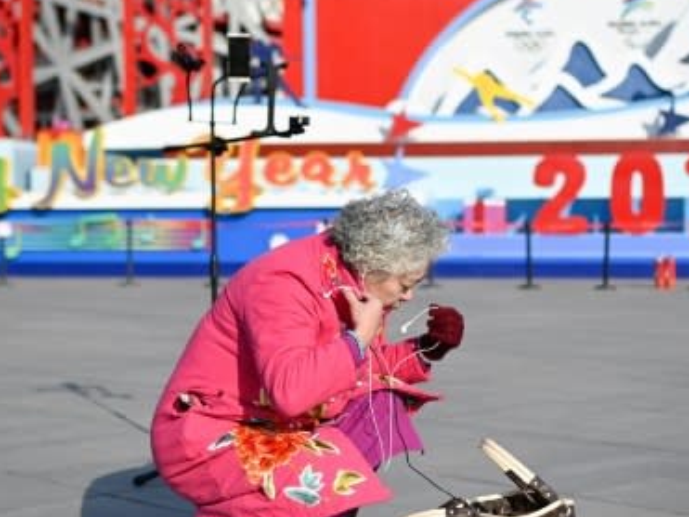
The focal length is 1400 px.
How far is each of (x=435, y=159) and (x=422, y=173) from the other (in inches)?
17.3

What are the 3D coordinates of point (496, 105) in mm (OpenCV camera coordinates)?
(3732, -3757, 34320)

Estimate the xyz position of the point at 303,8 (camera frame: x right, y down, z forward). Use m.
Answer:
(-1.05, -6.41, 35.85)

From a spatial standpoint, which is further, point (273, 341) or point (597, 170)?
point (597, 170)

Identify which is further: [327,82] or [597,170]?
[327,82]

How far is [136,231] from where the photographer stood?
28.5 m

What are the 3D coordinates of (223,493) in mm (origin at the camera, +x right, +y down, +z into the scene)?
(-448, 872, 5162)

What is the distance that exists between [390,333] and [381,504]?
24.6 feet

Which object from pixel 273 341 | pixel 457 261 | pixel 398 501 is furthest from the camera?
pixel 457 261

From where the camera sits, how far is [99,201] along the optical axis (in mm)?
28922

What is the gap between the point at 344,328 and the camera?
17.1 feet

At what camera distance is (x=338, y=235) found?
512cm

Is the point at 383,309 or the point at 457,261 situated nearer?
the point at 383,309

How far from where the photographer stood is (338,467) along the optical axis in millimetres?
5190

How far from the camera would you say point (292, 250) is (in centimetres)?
516

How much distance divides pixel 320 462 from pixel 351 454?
6.2 inches

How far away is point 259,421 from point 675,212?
26.0 m

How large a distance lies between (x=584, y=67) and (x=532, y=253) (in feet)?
30.0

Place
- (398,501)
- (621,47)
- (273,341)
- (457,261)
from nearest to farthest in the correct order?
(273,341), (398,501), (457,261), (621,47)

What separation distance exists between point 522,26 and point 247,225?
34.7 ft

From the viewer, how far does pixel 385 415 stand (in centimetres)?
556

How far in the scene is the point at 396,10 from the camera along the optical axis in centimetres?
3570

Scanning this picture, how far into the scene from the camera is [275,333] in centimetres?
491
